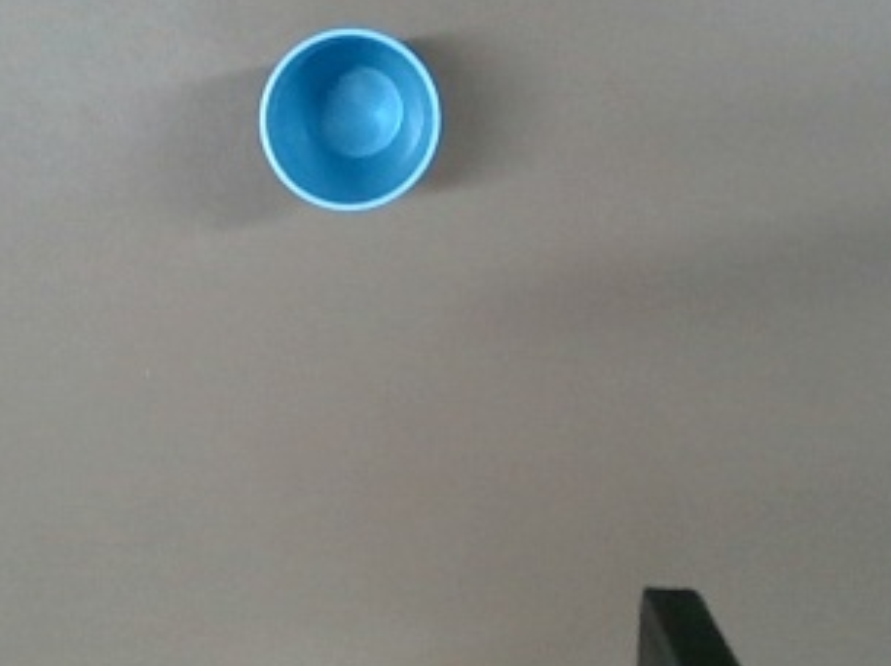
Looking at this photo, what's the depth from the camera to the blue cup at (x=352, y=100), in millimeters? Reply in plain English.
Seen from the camera, the blue cup at (x=352, y=100) lies at a depth of 576 mm.
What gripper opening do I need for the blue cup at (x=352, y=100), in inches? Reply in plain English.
The true width of the blue cup at (x=352, y=100) is 3.2 in.
